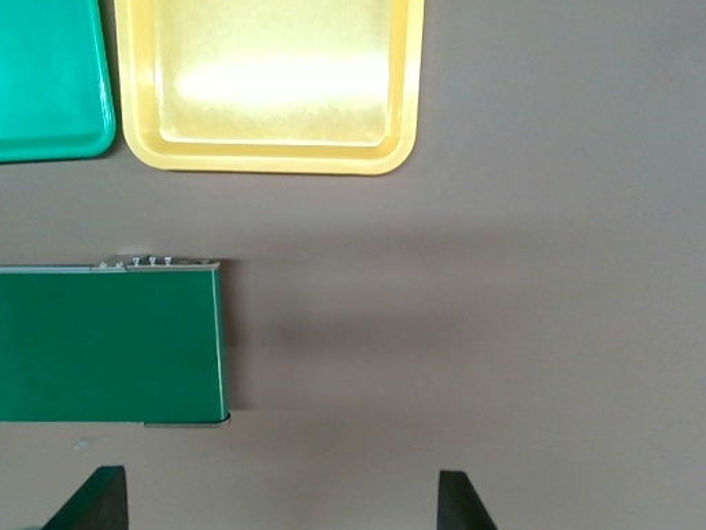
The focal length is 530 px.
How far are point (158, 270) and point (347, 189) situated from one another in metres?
0.194

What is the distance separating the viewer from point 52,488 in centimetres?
58.4

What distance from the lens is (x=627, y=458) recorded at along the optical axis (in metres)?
0.592

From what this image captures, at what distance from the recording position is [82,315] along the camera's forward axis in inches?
18.55

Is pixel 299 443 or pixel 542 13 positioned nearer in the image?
pixel 542 13

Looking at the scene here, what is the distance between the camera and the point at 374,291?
544 mm

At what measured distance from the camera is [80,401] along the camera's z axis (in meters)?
0.487

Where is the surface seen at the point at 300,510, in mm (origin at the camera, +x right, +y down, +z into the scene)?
(-60, 284, 597)

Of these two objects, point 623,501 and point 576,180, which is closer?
point 576,180

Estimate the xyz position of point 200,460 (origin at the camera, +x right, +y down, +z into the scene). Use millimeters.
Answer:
(-172, 222, 581)

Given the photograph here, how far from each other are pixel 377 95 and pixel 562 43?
173 mm

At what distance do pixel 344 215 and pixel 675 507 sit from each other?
0.502 meters

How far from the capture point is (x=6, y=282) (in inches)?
18.18

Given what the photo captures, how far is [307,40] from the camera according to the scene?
1.611ft

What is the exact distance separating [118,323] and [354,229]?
24.1cm

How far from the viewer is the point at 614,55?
0.503 metres

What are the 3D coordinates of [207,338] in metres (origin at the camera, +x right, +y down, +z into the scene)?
(-0.135, 0.069, 0.482)

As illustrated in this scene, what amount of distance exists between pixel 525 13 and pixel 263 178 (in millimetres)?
281

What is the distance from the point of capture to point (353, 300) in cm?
54.5

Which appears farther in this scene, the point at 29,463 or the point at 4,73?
the point at 29,463

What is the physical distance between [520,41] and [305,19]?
19.6 cm
